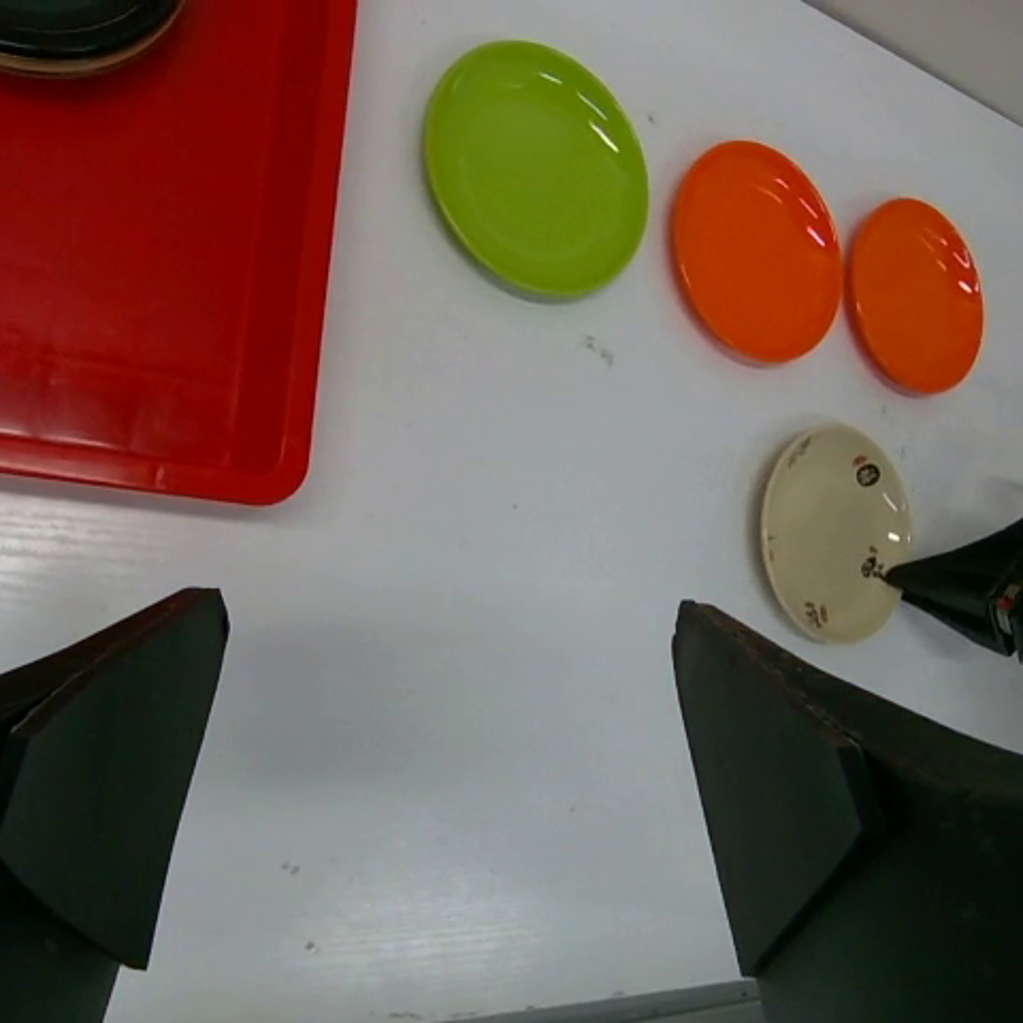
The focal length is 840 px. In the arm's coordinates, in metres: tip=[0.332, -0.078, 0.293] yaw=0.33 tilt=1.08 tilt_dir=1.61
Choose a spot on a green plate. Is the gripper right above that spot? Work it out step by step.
Green plate: pixel (536, 167)
Spot straight below the gripper: (192, 616)
Error right in the image ≈ 0.180 m
Error up in the image ≈ 0.266 m
Image right, in the arm's axes = (cos(yaw), sin(yaw)) = (cos(0.33), sin(0.33)) = (0.946, 0.324)
Image up, in the arm's axes = (-sin(yaw), cos(yaw)) = (-0.324, 0.946)
Move = error right × image right + error up × image up = 0.180 × (0.946, 0.324) + 0.266 × (-0.324, 0.946) = (0.084, 0.310) m
Target = tip + move = (0.332, -0.078) + (0.084, 0.310) = (0.416, 0.232) m
Distance to move = √(0.084² + 0.310²) = 0.321 m
Lined up (within 0.02 m)? 0.321 ≥ 0.02, so no
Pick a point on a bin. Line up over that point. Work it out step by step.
Bin: pixel (52, 258)
Spot straight below the gripper: (192, 616)
Error right in the image ≈ -0.070 m
Error up in the image ≈ 0.159 m
Image right, in the arm's axes = (cos(yaw), sin(yaw)) = (cos(0.33), sin(0.33)) = (0.946, 0.324)
Image up, in the arm's axes = (-sin(yaw), cos(yaw)) = (-0.324, 0.946)
Move = error right × image right + error up × image up = -0.070 × (0.946, 0.324) + 0.159 × (-0.324, 0.946) = (-0.118, 0.128) m
Target = tip + move = (0.332, -0.078) + (-0.118, 0.128) = (0.214, 0.050) m
Distance to move = √((-0.118)² + 0.128²) = 0.174 m
Lined up before the move (within 0.02 m)? 0.174 ≥ 0.02, so no
